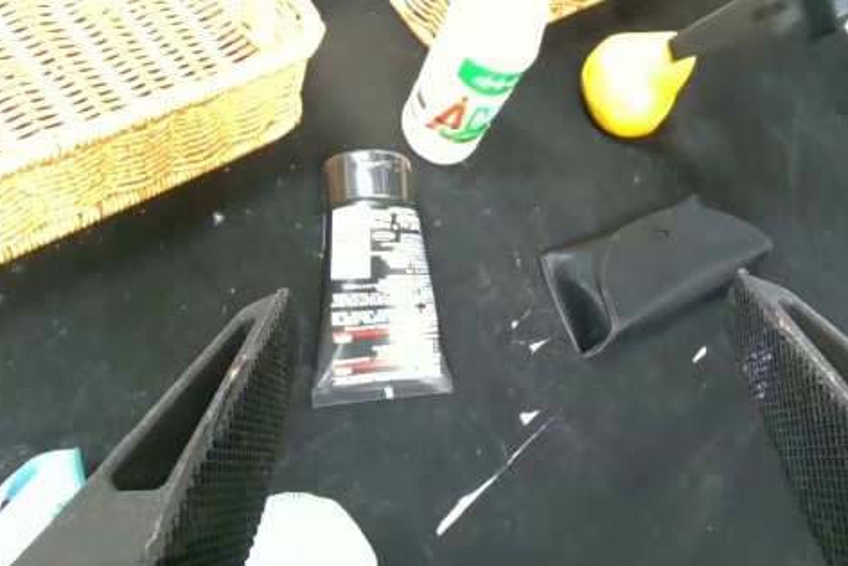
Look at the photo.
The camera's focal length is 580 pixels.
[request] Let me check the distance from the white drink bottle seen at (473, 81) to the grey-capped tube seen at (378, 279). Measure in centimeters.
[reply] 11.7
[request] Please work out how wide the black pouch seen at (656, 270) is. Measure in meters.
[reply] 0.067
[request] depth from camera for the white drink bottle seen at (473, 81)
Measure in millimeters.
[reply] 308
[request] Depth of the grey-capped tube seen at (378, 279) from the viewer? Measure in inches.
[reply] 11.7
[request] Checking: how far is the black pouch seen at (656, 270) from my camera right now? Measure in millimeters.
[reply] 375
